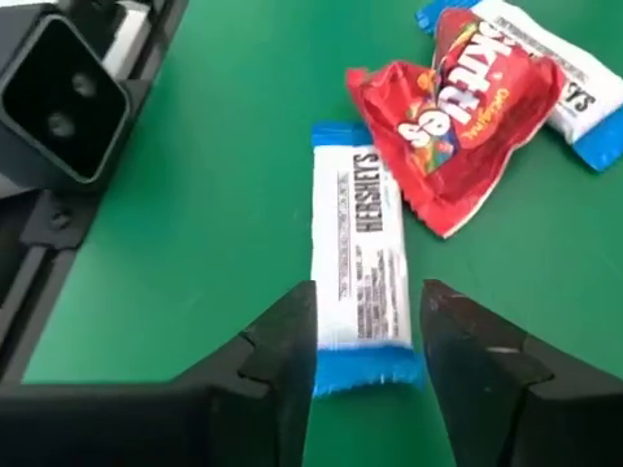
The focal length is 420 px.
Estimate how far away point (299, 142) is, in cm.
16.9
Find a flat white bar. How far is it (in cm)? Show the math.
Location: (358, 247)
Opposite edges: (311, 259), (405, 257)
Size in the image = √((405 − 311)² + (259 − 257)²) = 94 px
Actual size ≈ 2.9 cm
Depth = focal length × actual size ÷ size in the image = 420 × 2.9 ÷ 94 = 13.0 cm
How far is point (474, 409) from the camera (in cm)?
7.7
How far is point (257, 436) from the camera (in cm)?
5.1
